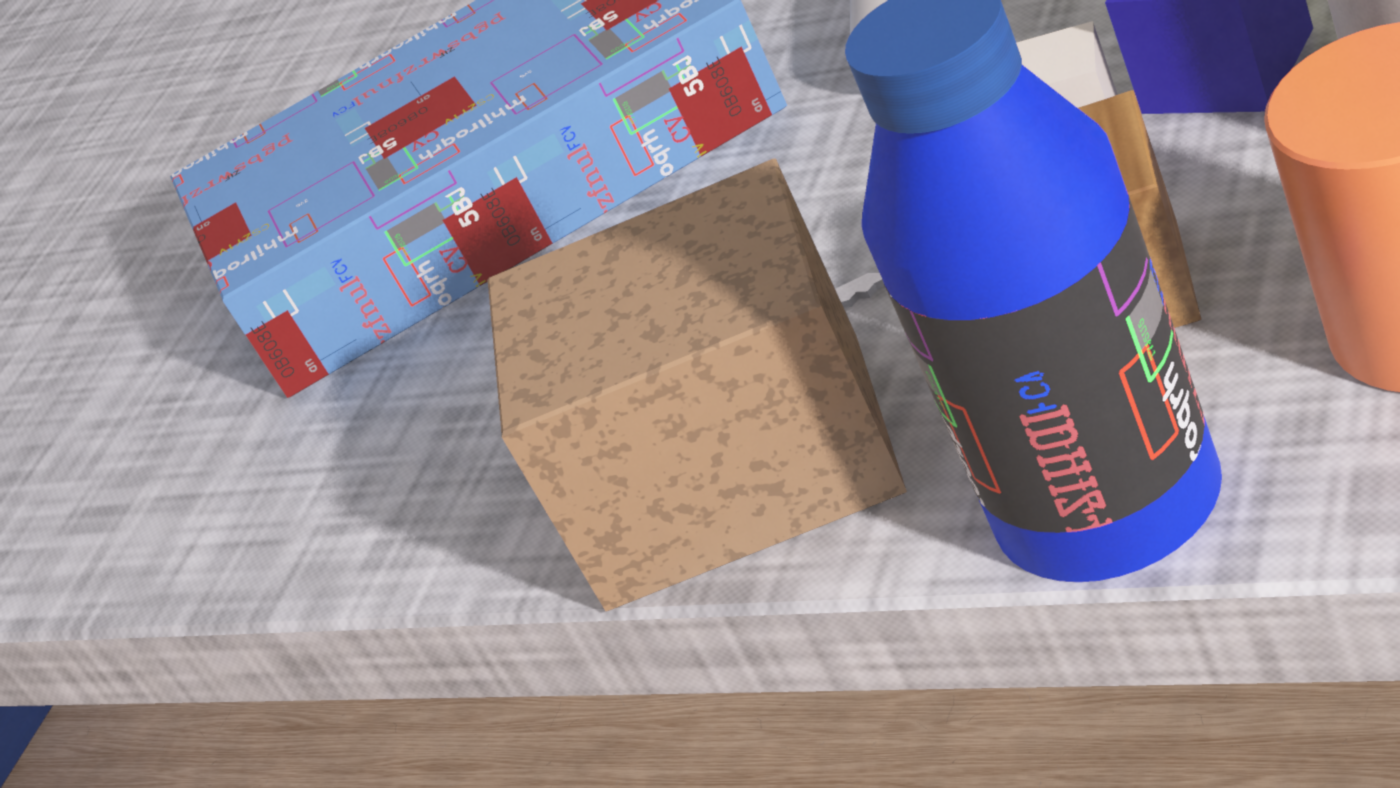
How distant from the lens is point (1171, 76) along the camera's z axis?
573 mm

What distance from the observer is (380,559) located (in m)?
0.57

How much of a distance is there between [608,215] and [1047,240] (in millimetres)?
253

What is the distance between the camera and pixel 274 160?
2.209ft

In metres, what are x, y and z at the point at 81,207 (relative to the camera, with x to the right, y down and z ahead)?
(-0.217, -0.065, 0.794)

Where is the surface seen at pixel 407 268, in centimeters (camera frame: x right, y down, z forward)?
(-8.2, -3.5, 63.8)

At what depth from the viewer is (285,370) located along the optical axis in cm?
63.9

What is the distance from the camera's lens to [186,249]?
2.423 ft

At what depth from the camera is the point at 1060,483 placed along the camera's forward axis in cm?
45.1

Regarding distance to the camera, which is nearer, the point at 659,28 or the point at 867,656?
the point at 867,656

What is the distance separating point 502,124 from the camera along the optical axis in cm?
63.4

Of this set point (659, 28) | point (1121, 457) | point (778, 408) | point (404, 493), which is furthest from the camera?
point (659, 28)

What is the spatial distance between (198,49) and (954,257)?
0.51 meters

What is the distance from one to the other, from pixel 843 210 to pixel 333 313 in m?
0.15

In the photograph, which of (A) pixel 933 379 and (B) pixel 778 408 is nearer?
(A) pixel 933 379

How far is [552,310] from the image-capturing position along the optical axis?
51.6 centimetres

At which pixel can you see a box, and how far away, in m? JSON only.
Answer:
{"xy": [460, 163], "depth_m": 0.629}

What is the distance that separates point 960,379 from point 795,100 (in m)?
0.23
